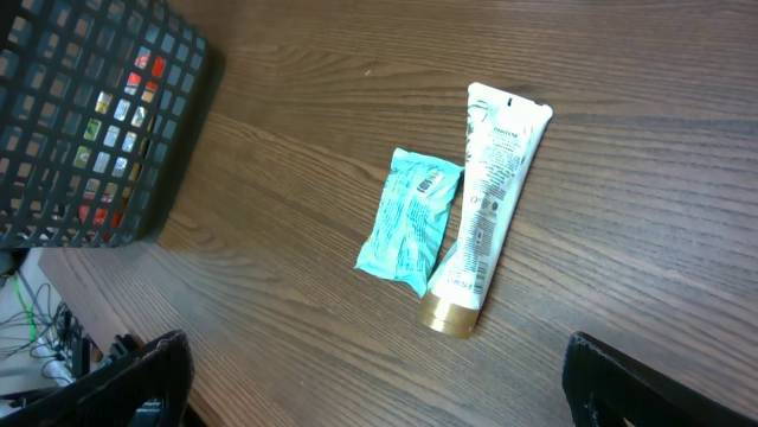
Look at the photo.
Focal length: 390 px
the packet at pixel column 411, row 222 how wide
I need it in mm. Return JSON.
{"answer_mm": 65}

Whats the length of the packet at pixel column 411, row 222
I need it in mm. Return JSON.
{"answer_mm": 122}

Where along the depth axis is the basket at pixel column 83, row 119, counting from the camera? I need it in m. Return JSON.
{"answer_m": 0.45}

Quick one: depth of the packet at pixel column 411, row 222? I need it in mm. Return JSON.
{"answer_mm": 351}

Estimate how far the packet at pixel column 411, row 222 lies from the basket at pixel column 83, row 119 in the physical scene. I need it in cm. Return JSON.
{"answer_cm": 41}

